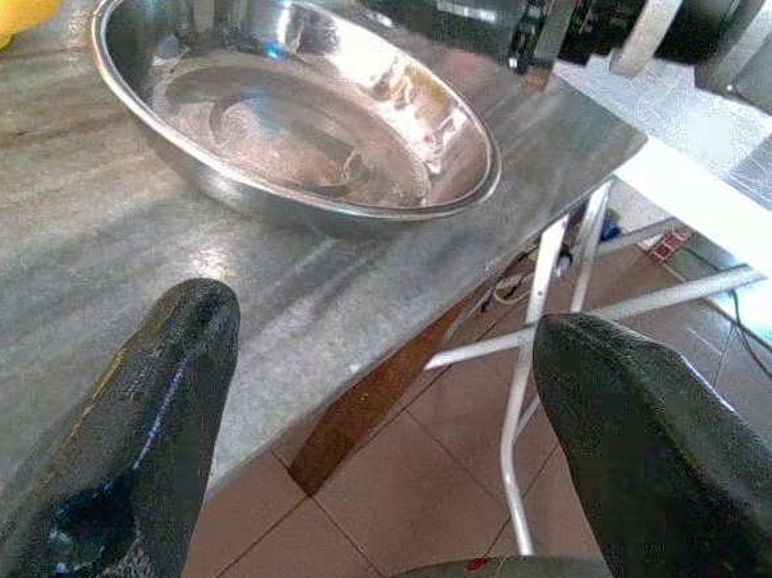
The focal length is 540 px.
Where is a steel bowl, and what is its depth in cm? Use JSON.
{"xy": [300, 120], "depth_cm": 23.0}
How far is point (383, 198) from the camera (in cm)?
21.6
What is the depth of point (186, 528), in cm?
7.3
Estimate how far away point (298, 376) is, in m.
0.149
